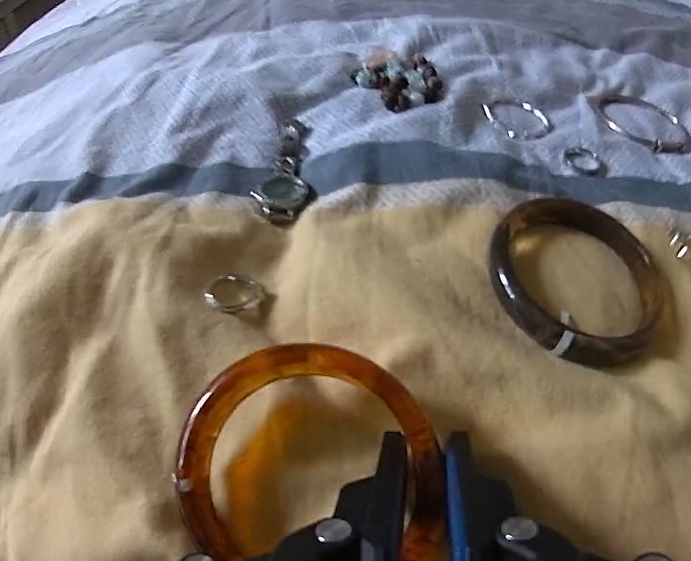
Say which is more distant from the camera: the spot at pixel column 651, row 280 or the wristwatch located at column 283, row 188.

wristwatch located at column 283, row 188

Say which is more distant from the camera: the spot at pixel column 575, row 169 or the striped bedspread located at column 69, row 347.

spot at pixel column 575, row 169

Say which is more distant from the camera: the spot at pixel column 346, row 240 or the spot at pixel column 241, row 70.

spot at pixel column 241, row 70

